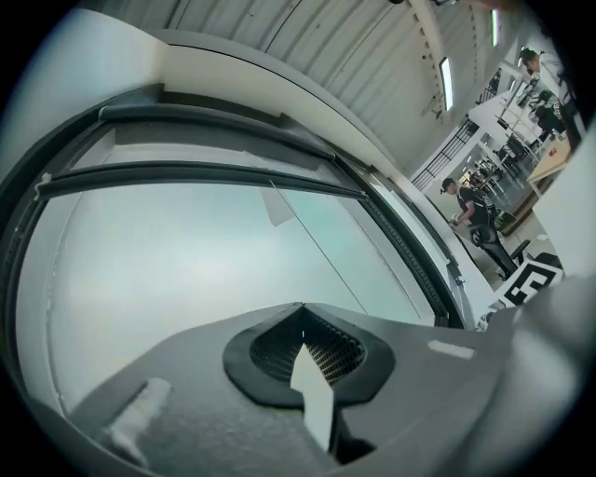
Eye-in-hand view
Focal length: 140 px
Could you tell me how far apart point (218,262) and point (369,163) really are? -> 2401 millimetres.
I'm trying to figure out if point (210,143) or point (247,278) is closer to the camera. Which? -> Point (247,278).
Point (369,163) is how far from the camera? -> 1928 millimetres.
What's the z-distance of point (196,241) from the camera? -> 178 millimetres.
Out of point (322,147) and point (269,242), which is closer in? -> Point (269,242).
